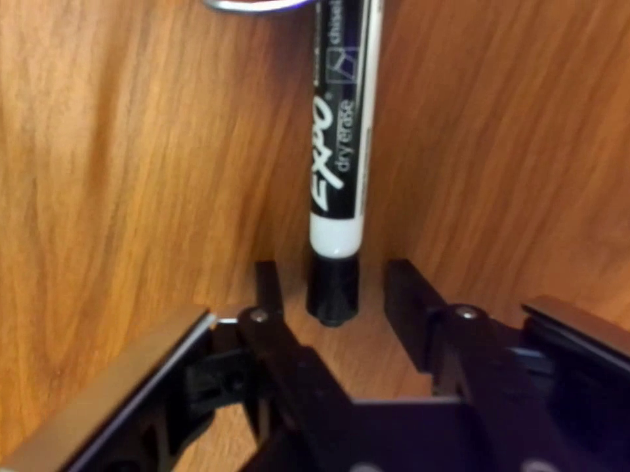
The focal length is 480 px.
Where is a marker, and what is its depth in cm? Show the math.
Location: (340, 151)
Endpoints: (312, 162), (369, 163)
Size in pixels = sqrt((369 - 312)^2 + (163 - 162)^2) = 57 px
True size ≈ 1.6 cm
Distance = focal length * true size / size in pixels = 480 * 1.6 / 57 = 13.5 cm
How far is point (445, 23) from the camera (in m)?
0.133
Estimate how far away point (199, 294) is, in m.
0.172
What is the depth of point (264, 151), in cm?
14.9
